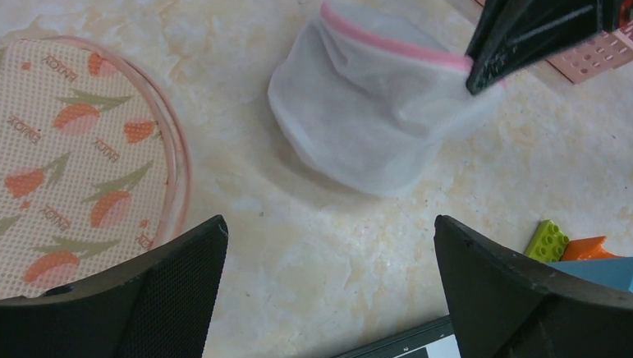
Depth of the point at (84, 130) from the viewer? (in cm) 24.7
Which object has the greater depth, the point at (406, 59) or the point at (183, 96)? point at (183, 96)
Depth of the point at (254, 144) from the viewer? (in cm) 31.0
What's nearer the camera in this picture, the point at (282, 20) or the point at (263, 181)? point at (263, 181)
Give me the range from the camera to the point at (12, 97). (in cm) 24.1
